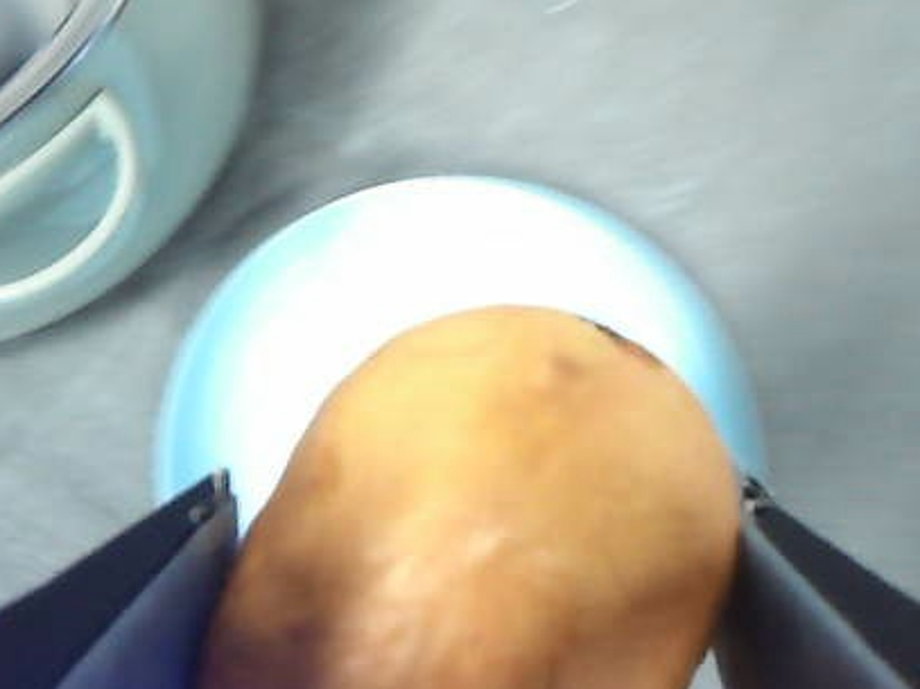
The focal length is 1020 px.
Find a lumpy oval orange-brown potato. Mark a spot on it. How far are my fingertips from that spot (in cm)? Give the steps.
Where the fingertips would meet: pixel (467, 496), depth ≈ 13.4 cm
Lumpy oval orange-brown potato: pixel (487, 561), depth ≈ 9.1 cm
Forward = object depth − fingertip depth = 9.1 − 13.4 = -4.3 cm
Right of the fingertips ≈ 0.2 cm
Down from the fingertips ≈ -0.2 cm
Straight-line distance = √(forward² + right² + down²) = √((-4.3)² + 0.2² + (-0.2)²) = 4.3 cm
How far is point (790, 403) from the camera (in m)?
0.377
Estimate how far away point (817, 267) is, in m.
0.392
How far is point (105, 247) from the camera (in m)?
0.269
